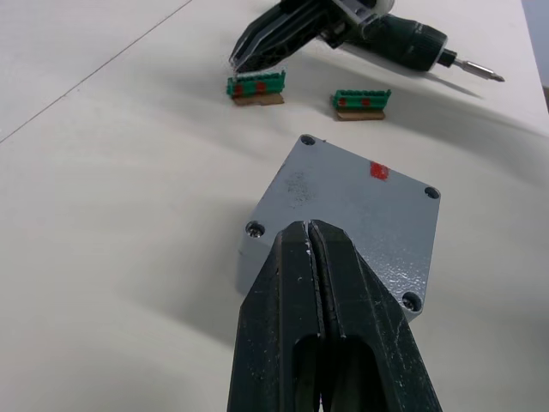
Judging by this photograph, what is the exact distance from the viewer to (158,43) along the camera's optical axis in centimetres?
27.5

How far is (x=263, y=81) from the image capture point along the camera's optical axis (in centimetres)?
24.0

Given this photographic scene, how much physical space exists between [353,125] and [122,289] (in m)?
0.193

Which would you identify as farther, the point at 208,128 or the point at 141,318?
the point at 208,128

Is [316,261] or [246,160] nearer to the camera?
[316,261]

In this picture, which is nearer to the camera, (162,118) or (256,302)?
(256,302)

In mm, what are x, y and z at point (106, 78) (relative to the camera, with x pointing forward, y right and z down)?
(241, -121, -90)

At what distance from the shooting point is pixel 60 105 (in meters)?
0.218

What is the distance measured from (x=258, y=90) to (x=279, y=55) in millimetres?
28

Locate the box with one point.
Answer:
(344, 223)

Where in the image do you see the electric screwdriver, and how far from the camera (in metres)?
(407, 47), 0.304 metres

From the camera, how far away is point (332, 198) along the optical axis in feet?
0.483

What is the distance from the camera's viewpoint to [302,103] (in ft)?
0.846

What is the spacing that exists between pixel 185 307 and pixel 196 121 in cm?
13.0

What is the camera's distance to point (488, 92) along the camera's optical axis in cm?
32.1

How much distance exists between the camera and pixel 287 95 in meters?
0.259

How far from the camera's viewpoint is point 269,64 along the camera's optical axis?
0.810ft

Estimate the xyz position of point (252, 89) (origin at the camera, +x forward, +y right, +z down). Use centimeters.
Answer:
(24.1, -1.5, -8.2)

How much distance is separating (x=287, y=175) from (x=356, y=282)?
0.302ft
